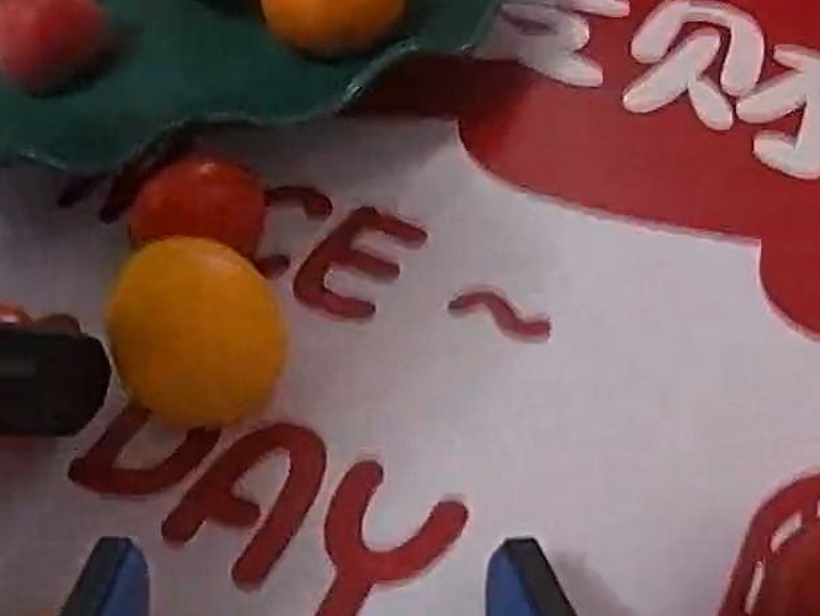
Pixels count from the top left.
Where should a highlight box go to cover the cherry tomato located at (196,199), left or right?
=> left
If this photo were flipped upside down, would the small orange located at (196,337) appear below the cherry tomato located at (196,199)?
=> no
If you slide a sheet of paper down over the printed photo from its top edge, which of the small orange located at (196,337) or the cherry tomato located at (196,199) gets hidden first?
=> the cherry tomato
